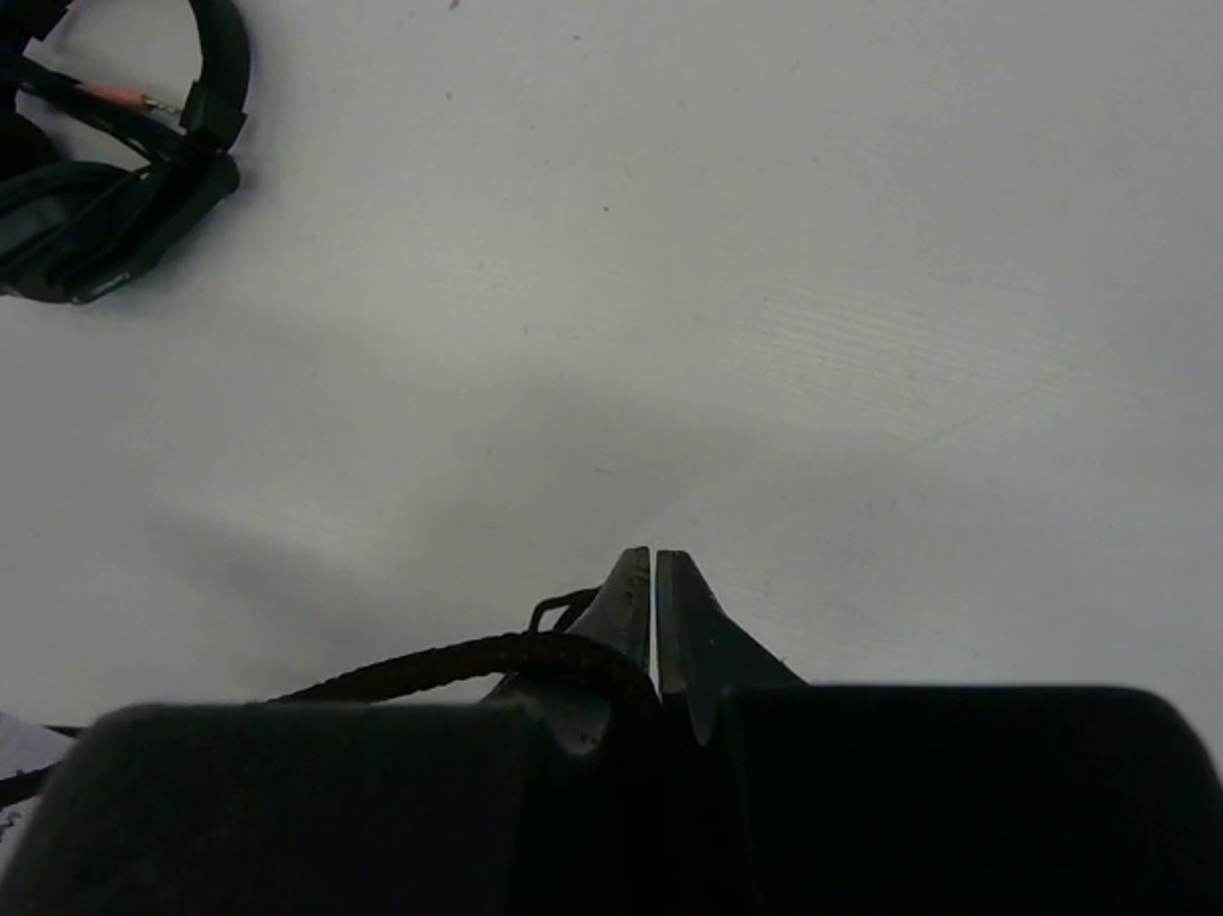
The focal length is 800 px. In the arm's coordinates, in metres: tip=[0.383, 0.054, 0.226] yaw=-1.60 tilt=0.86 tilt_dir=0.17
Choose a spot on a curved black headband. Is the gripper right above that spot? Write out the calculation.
Curved black headband: pixel (210, 114)
Spot straight below the gripper: (768, 480)
Error right in the picture ≈ -0.280 m
Error up in the picture ≈ 0.189 m
Picture right, in the arm's axes = (cos(yaw), sin(yaw)) = (cos(-1.60), sin(-1.60)) = (-0.029, -1.000)
Picture up, in the arm's axes = (-sin(yaw), cos(yaw)) = (1.000, -0.029)
Move = error right · picture right + error up · picture up = -0.280 · (-0.029, -1.000) + 0.189 · (1.000, -0.029) = (0.197, 0.275) m
Goal = tip + move = (0.383, 0.054) + (0.197, 0.275) = (0.580, 0.329) m
Length of the move = √(0.197² + 0.275²) = 0.338 m
Lined up (within 0.02 m)? 0.338 ≥ 0.02, so no
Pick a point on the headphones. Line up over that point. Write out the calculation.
Headphones: pixel (88, 226)
Spot straight below the gripper: (768, 480)
Error right in the picture ≈ -0.337 m
Error up in the picture ≈ 0.131 m
Picture right, in the arm's axes = (cos(yaw), sin(yaw)) = (cos(-1.60), sin(-1.60)) = (-0.029, -1.000)
Picture up, in the arm's axes = (-sin(yaw), cos(yaw)) = (1.000, -0.029)
Move = error right · picture right + error up · picture up = -0.337 · (-0.029, -1.000) + 0.131 · (1.000, -0.029) = (0.141, 0.333) m
Goal = tip + move = (0.383, 0.054) + (0.141, 0.333) = (0.524, 0.387) m
Length of the move = √(0.141² + 0.333²) = 0.362 m
Lined up to begin with (within 0.02 m)? 0.362 ≥ 0.02, so no
